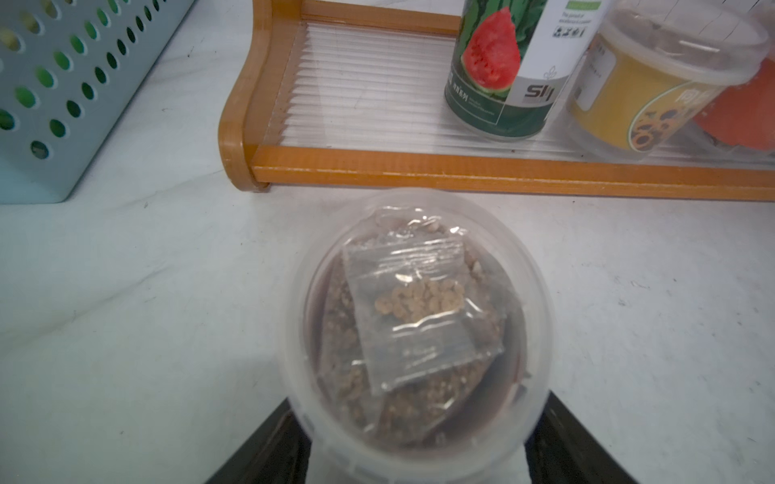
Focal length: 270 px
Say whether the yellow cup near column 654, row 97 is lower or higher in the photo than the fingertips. higher
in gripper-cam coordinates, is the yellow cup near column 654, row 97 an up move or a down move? up
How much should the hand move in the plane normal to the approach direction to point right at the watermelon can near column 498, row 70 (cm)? 5.6 centimetres right, then 9.9 centimetres up
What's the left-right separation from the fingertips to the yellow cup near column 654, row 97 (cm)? 13.2 centimetres right
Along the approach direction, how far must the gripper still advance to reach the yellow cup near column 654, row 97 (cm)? 9.4 centimetres
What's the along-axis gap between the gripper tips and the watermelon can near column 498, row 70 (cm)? 11.0 centimetres
